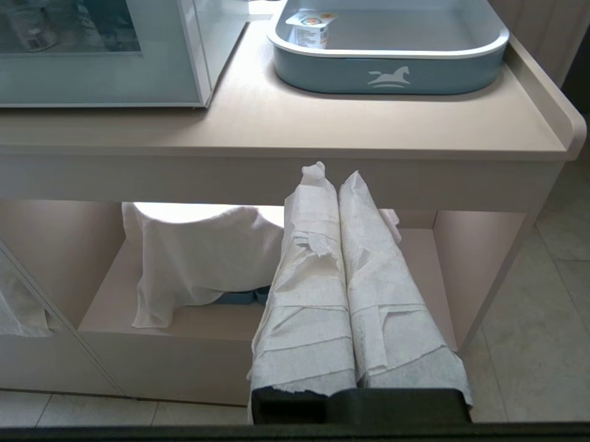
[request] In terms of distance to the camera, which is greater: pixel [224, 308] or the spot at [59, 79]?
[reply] pixel [224, 308]
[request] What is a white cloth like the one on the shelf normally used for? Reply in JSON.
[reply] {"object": "white cloth", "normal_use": "wiping, drying or covering things"}
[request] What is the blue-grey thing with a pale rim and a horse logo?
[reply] It is an open, shallow tub or tray with rounded corners.
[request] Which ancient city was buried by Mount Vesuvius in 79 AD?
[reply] Pompeii was buried by the eruption of Mount Vesuvius in 79 AD.
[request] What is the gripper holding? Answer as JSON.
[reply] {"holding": null}
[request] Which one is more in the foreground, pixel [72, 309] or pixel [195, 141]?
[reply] pixel [195, 141]
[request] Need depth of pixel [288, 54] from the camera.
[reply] 0.544 m
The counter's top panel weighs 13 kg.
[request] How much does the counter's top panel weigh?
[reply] The counter's top panel weighs 13 kg.
